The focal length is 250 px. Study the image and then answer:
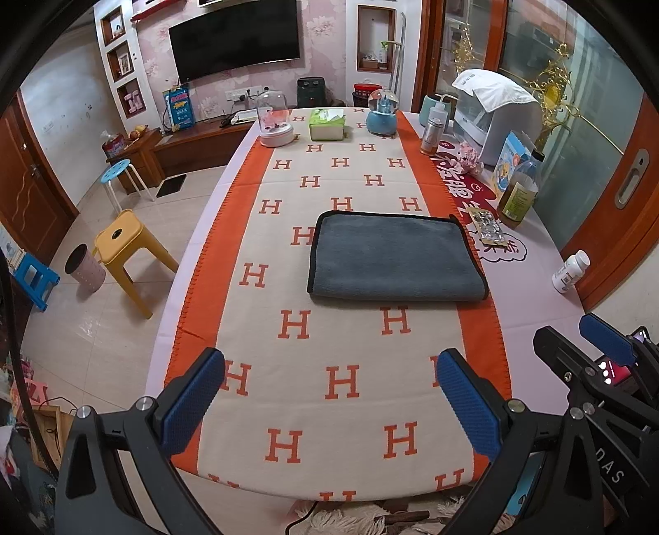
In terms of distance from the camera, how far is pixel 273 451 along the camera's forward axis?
0.265m

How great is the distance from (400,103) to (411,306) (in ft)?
6.296

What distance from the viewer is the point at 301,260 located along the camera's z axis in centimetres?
43.2

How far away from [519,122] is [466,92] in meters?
0.199

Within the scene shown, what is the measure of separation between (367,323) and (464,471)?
26.9 centimetres

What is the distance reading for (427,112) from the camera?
703 millimetres

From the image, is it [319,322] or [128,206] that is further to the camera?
[128,206]

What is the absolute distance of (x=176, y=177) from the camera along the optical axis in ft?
6.387

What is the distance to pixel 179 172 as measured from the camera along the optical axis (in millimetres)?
1937

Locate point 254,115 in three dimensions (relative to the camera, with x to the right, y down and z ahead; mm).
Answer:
(-606, -1342, 1703)

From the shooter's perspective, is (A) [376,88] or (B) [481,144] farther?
(A) [376,88]

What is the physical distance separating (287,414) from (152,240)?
1181 millimetres

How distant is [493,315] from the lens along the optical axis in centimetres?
36.3

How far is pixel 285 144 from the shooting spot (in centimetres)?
67.0

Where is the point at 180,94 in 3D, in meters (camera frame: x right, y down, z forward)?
(-1.341, -1.671, 1.542)

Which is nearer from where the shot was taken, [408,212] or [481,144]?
[408,212]

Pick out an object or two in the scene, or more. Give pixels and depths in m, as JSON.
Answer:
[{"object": "yellow stool", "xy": [123, 247], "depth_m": 0.900}]

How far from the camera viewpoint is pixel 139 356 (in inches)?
42.15
